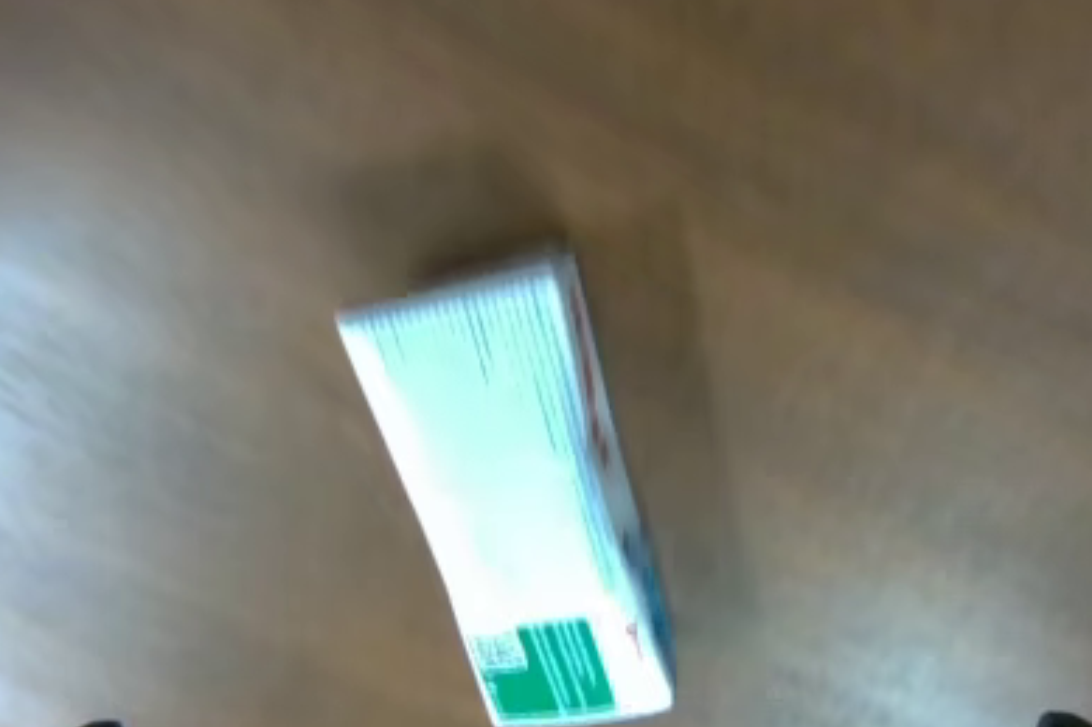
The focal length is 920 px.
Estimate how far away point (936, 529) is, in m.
0.24
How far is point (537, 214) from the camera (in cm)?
21.8
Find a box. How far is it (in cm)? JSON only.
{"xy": [470, 355], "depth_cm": 20.2}
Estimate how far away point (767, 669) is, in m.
0.27
